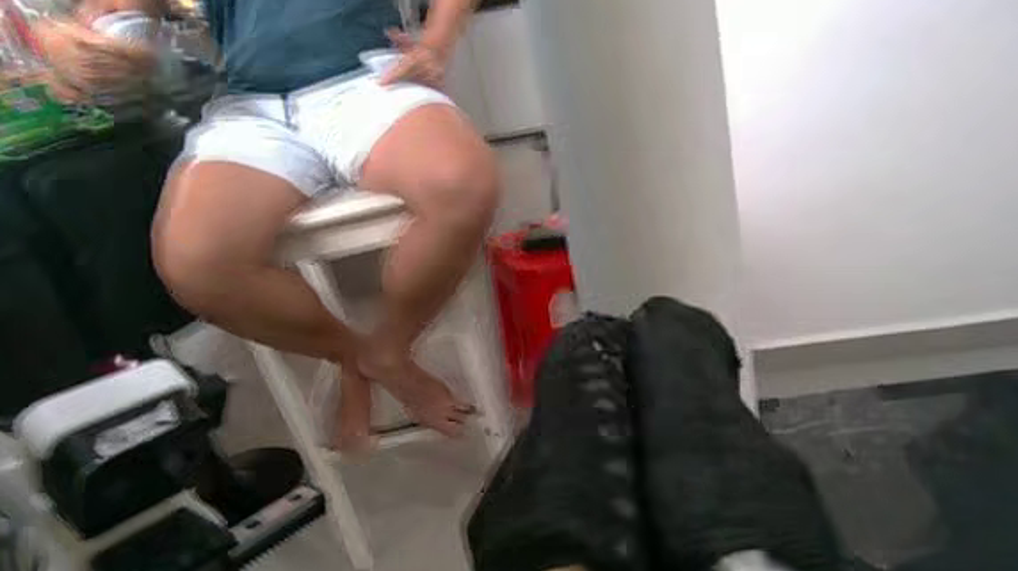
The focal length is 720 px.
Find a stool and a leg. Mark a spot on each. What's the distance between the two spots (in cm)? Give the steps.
Stool: pixel (342, 225), depth ≈ 102.1 cm
Leg: pixel (433, 159), depth ≈ 95.3 cm
Offset across the image ≈ 16.2 cm
Depth offset = 102.1 - 95.3 = 6.8 cm
Straight-line distance = √(offset across the image² + depth offset²) = √(16.2² + 6.8²) = 17.6 cm
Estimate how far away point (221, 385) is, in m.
0.268
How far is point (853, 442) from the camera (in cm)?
38.6
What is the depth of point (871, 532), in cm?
32.7
